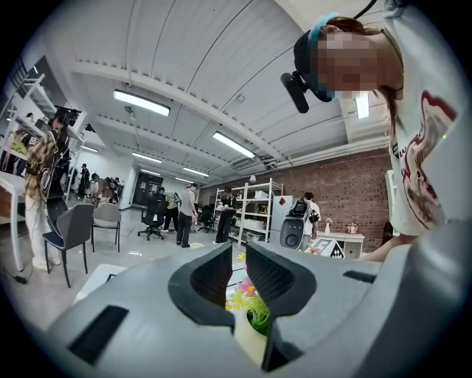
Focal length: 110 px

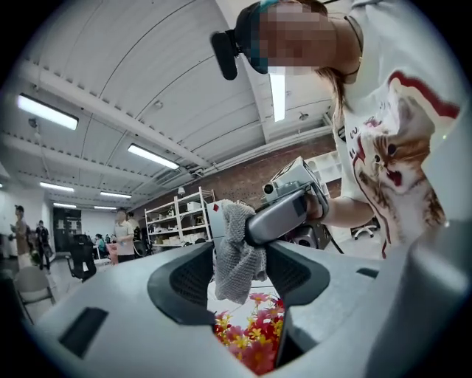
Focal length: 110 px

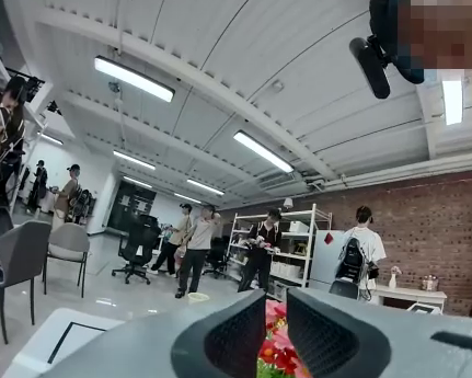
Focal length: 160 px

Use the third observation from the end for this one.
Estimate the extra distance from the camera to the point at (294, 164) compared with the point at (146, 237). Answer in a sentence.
Measured from the camera, the point at (294, 164) sits behind the point at (146, 237) by 0.82m.
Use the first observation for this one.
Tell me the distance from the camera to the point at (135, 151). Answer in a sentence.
Measured from the camera, the point at (135, 151) is 3.91m away.
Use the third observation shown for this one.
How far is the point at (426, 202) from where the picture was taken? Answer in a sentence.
The image puts the point at (426, 202) at a depth of 1.54m.
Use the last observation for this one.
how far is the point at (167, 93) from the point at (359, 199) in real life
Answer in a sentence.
The 3D distance between the point at (359, 199) and the point at (167, 93) comes to 3.65m.
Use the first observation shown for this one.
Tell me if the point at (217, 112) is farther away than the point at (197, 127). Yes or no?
no
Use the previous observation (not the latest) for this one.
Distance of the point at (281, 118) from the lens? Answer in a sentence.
From where the picture was taken, the point at (281, 118) is about 1.84m away.
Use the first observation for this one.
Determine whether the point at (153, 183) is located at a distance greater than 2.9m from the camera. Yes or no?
yes
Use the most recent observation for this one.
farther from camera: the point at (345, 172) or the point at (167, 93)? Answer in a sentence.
Of the point at (345, 172) and the point at (167, 93), the more remote from the camera is the point at (345, 172).
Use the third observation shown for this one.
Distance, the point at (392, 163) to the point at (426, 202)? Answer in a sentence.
Measured point to point, the point at (392, 163) and the point at (426, 202) are 0.98m apart.
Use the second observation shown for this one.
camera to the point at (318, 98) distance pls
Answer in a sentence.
The z-distance from the camera to the point at (318, 98) is 1.75m.
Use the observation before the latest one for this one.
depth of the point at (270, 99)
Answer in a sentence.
The depth of the point at (270, 99) is 1.77m.
